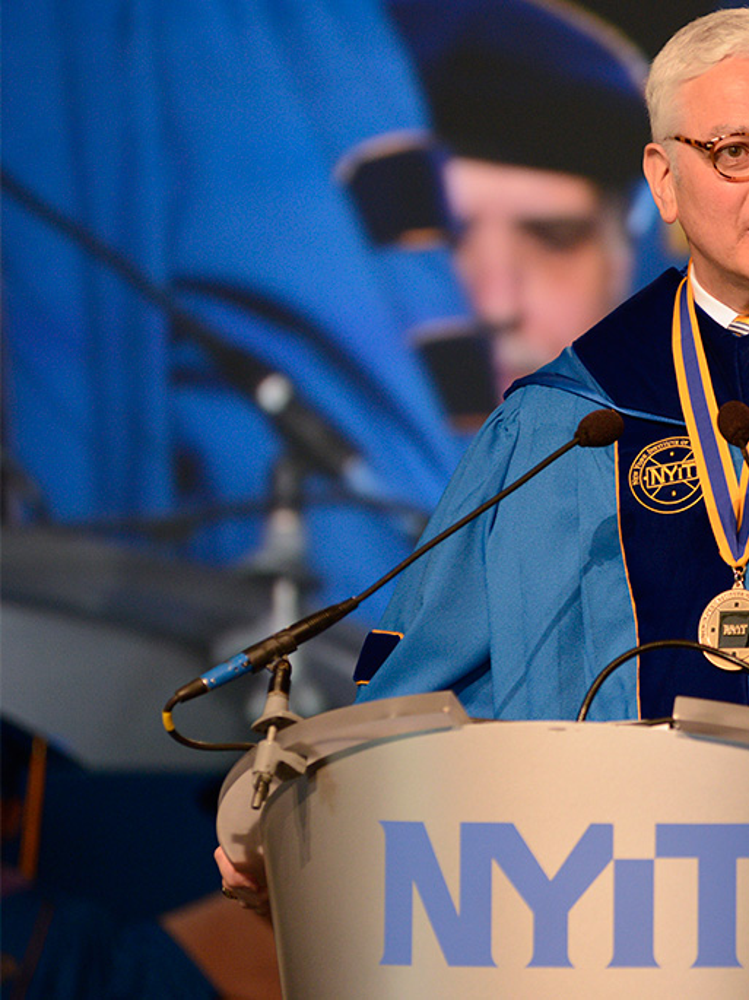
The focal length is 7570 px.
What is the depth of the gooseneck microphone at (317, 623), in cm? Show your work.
Edge pixels: (167, 711), (619, 414)
Real size across the view ≈ 41.2 cm
Size in the image = sqrt((619 - 167)^2 + (711 - 414)^2) = 541 px
Depth = focal length * real size / size in the image = 7570 * 41.2 / 541 = 576.5 cm
